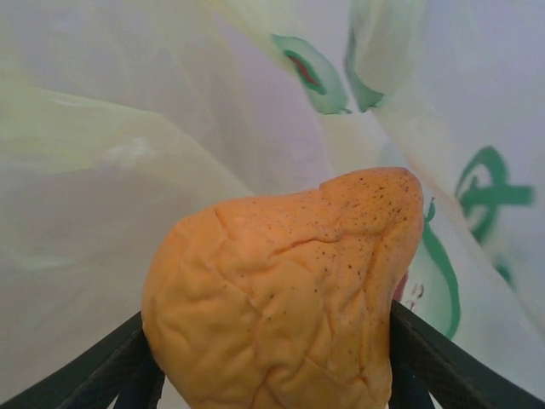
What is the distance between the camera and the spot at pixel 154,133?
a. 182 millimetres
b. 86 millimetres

a.

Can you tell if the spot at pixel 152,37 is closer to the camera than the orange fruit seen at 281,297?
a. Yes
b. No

b.

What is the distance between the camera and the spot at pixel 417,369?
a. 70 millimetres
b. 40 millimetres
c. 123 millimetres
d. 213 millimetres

a.

